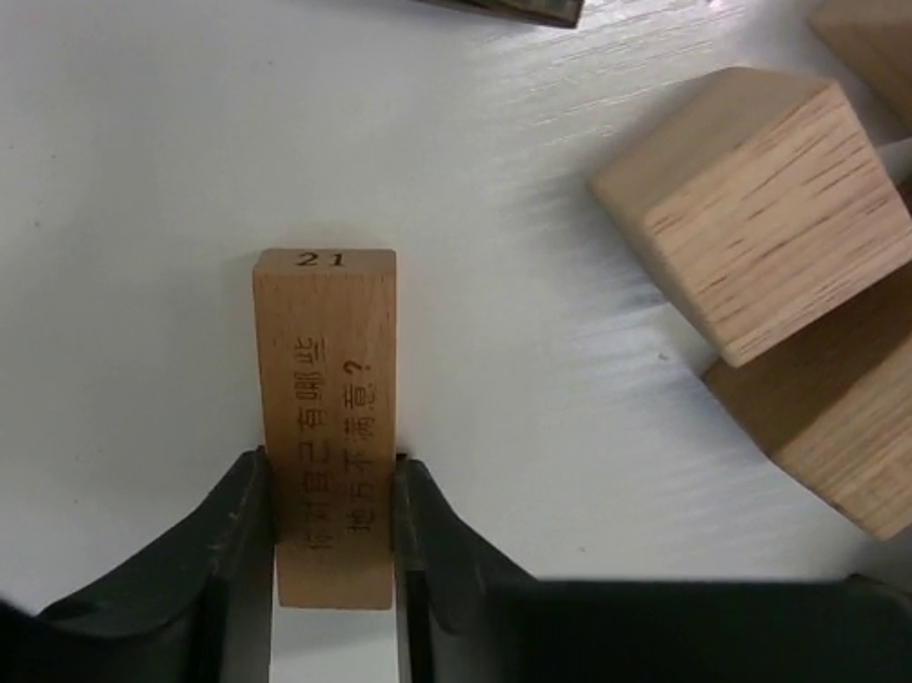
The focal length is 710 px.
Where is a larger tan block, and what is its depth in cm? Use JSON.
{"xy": [756, 204], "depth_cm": 9.6}
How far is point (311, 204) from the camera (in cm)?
12.6
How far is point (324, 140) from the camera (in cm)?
12.2
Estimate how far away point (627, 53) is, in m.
0.113
